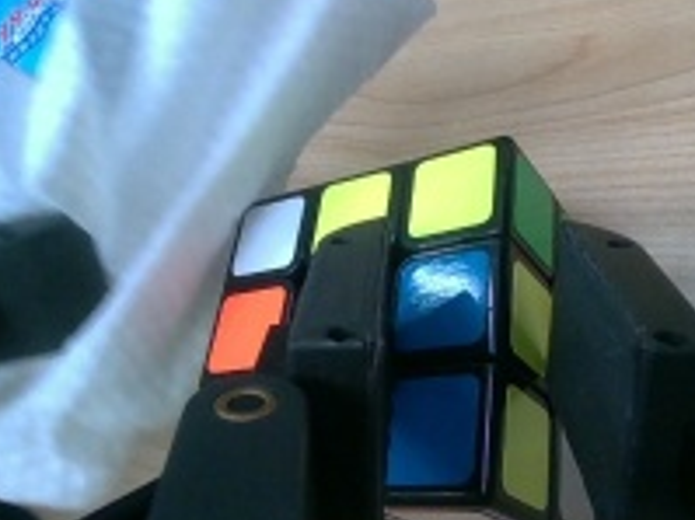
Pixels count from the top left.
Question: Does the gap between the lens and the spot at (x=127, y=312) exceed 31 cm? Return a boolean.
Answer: false

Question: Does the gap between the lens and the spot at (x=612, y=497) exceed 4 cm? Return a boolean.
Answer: true

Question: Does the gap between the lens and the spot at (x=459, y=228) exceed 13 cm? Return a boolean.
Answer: false

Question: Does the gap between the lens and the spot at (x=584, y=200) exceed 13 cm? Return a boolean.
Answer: true

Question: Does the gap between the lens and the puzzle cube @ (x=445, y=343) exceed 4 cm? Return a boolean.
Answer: true

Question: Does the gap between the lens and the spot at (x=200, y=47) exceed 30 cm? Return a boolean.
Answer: false

